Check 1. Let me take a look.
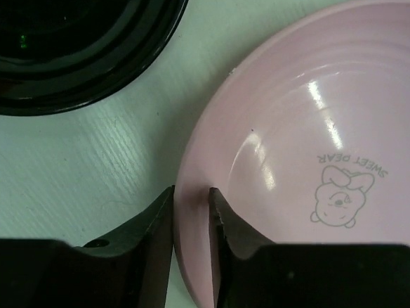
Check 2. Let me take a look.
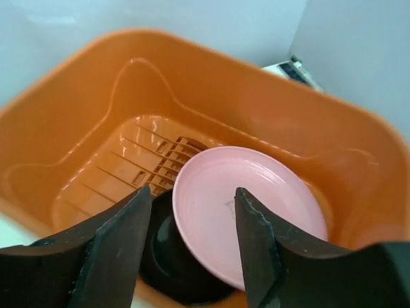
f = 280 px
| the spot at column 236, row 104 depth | 392 mm. |
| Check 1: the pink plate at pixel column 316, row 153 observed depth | 150 mm. |
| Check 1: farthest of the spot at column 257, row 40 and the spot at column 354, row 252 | The spot at column 257, row 40. |
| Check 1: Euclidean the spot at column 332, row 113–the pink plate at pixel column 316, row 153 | 23 mm. |
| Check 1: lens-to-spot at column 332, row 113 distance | 146 mm. |
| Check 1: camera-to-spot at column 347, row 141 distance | 150 mm. |
